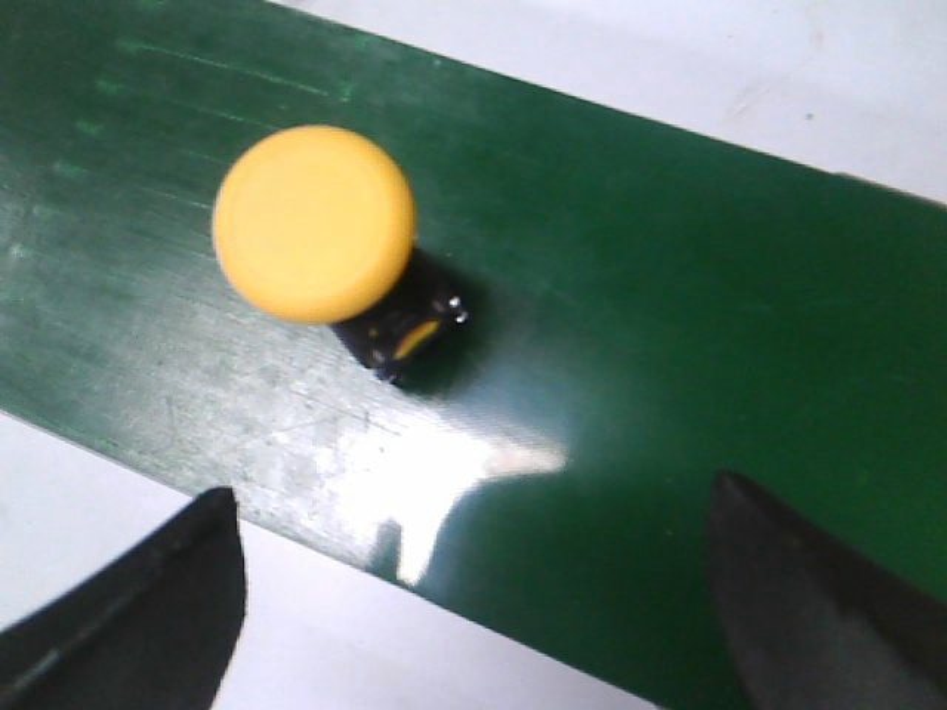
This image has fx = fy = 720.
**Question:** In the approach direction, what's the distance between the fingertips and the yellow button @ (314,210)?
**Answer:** 2.7 cm.

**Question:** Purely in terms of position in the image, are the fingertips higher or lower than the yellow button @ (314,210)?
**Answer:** Lower.

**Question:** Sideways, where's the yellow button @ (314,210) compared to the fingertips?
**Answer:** 2.9 cm to the left.

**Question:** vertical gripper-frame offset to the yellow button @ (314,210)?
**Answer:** 4.8 cm up.

